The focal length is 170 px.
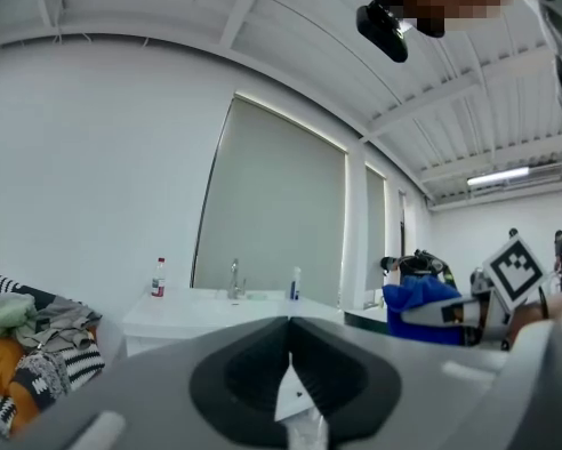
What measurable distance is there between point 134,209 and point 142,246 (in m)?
0.22

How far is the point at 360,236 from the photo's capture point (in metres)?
1.84

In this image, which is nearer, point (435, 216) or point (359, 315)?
point (359, 315)

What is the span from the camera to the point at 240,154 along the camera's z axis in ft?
4.61

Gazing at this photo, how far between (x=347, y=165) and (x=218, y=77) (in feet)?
5.85

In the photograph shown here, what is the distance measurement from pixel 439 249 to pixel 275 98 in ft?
14.82

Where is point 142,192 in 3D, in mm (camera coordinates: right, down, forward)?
(-838, -202, 874)

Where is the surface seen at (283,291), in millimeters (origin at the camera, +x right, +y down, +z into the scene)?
(21, 497, 1221)

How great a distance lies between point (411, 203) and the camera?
2.95 metres

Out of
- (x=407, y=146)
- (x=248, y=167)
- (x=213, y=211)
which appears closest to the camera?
(x=213, y=211)

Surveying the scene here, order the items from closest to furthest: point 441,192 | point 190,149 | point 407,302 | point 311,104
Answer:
point 407,302, point 190,149, point 311,104, point 441,192

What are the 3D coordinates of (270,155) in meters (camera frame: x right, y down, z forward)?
(-0.102, -0.649, 1.552)

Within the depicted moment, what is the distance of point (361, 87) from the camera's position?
1514mm

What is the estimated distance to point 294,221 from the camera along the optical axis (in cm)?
159.5

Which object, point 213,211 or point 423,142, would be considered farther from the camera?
point 423,142

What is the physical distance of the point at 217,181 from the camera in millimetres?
1285

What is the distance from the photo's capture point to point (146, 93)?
2.956ft

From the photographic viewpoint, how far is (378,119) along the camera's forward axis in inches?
72.65

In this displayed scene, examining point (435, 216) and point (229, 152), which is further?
point (435, 216)

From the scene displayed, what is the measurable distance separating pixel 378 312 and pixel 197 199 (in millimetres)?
1620

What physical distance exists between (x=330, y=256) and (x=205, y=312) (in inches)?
55.85

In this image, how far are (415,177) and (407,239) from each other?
3.912 ft

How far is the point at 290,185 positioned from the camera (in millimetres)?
1623
